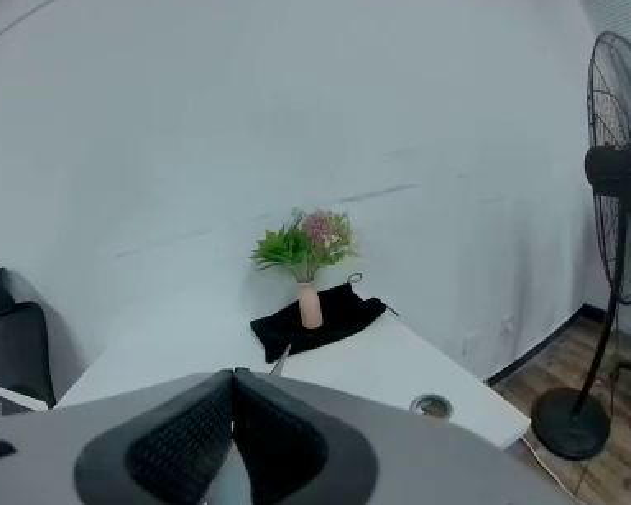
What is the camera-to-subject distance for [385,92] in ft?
2.426

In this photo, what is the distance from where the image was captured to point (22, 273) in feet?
1.506

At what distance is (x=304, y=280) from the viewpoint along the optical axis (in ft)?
2.104

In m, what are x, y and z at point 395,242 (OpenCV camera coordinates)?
(0.257, -0.031, 0.822)

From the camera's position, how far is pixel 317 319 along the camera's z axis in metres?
0.652

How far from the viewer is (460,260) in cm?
92.0

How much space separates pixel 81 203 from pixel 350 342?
2.767ft

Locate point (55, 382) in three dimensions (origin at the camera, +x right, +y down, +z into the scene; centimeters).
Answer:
(-95.0, 53.3, 54.4)

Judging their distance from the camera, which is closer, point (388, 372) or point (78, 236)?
point (388, 372)

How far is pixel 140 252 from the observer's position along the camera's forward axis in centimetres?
59.1

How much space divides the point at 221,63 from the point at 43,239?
799 mm

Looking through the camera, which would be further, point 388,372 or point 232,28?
point 232,28

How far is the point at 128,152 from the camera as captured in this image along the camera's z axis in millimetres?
536

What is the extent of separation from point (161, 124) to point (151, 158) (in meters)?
0.106

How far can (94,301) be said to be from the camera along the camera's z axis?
1.851 ft

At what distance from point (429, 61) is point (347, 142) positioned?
1.592 ft

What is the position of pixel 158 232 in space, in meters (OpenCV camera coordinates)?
(-0.436, -0.056, 0.600)

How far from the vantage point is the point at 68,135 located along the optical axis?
45.9cm

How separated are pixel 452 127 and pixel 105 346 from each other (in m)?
1.416

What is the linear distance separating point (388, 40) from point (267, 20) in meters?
0.413
